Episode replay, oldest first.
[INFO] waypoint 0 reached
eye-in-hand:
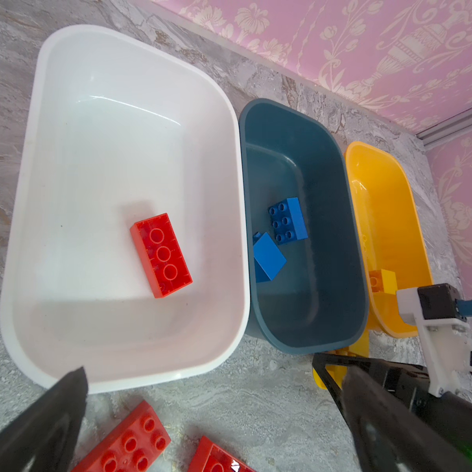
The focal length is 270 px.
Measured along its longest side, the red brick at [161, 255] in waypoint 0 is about 6.5 cm.
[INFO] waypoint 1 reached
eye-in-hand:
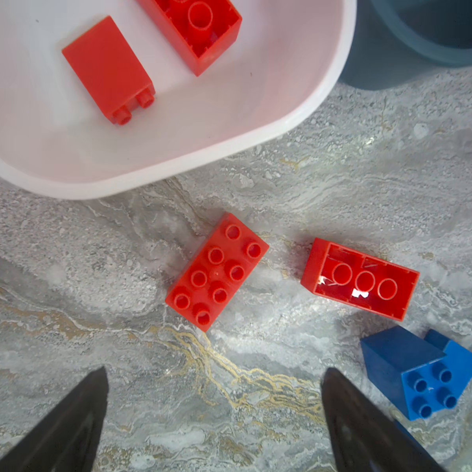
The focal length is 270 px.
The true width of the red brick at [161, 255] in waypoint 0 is 3.5 cm.
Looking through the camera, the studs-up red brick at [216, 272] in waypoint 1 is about 15.9 cm away.
